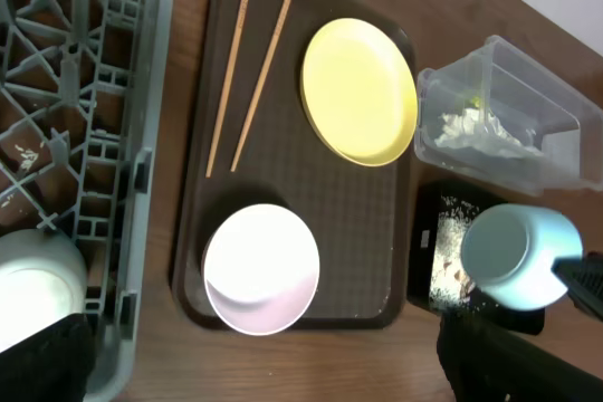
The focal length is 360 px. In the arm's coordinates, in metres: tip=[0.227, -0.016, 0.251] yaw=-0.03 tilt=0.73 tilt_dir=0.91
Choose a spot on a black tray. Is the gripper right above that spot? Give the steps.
Black tray: at (345, 197)
Spot straight below the gripper: (142, 275)
Offset right in the image ≈ 0.253 m
Offset up in the image ≈ 0.079 m
Image right, in the arm's axes = (cos(yaw), sin(yaw)) = (cos(-0.03), sin(-0.03)) = (1.000, -0.030)
Image up, in the arm's axes = (-sin(yaw), cos(yaw)) = (0.030, 1.000)
Move = offset right * image right + offset up * image up = 0.253 * (1.000, -0.030) + 0.079 * (0.030, 1.000) = (0.255, 0.071) m
Target = tip + move = (0.227, -0.016) + (0.255, 0.071) = (0.482, 0.055) m
Distance to move = sqrt(0.255^2 + 0.071^2) = 0.265 m
Lined up (within 0.02 m)? 0.265 >= 0.02, so no
